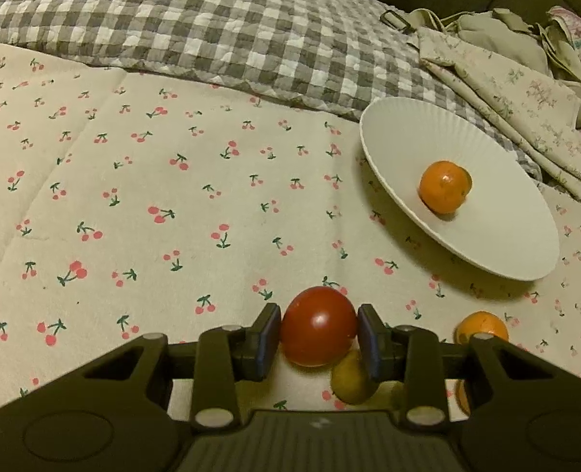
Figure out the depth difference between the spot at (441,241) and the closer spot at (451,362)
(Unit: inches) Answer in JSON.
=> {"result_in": 4.6}
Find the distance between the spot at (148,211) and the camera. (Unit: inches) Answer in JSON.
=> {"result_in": 8.3}
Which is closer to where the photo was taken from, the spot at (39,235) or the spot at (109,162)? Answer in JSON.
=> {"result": "spot at (39,235)"}
